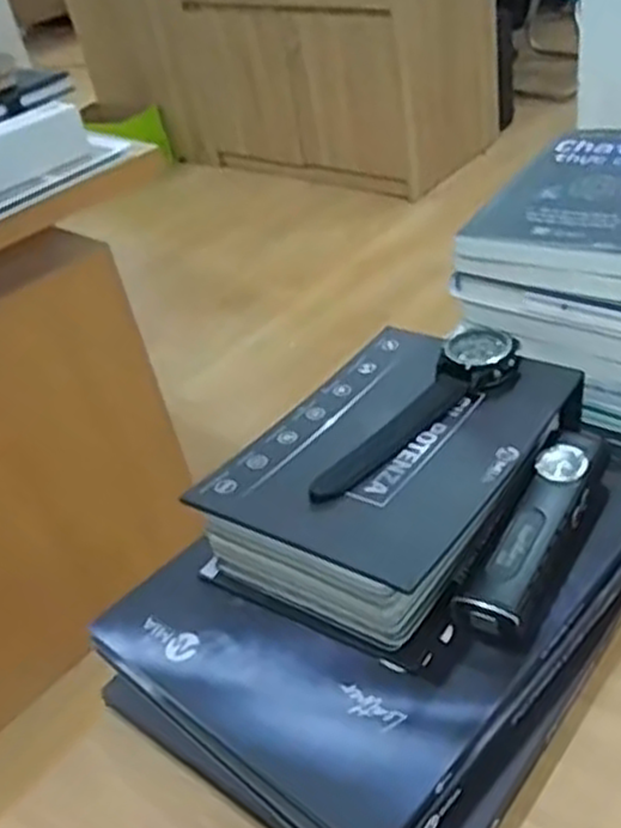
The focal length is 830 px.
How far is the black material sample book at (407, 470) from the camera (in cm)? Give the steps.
Endpoints: (507, 333), (273, 600)
True size ≈ 20.7 cm
Apparent size = √((507 − 273)² + (600 − 333)²) = 355 px
Distance = focal length × true size / apparent size = 830 × 20.7 / 355 = 48.4 cm
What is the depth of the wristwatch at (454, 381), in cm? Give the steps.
Endpoints: (309, 489), (518, 343)
True size ≈ 14.6 cm
Apparent size = √((518 − 309)² + (489 − 343)²) = 255 px
Distance = focal length × true size / apparent size = 830 × 14.6 / 255 = 47.5 cm
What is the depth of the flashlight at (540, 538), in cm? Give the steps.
Endpoints: (594, 435), (483, 635)
True size ≈ 12.2 cm
Apparent size = √((594 − 483)² + (635 − 435)²) = 229 px
Distance = focal length × true size / apparent size = 830 × 12.2 / 229 = 44.2 cm
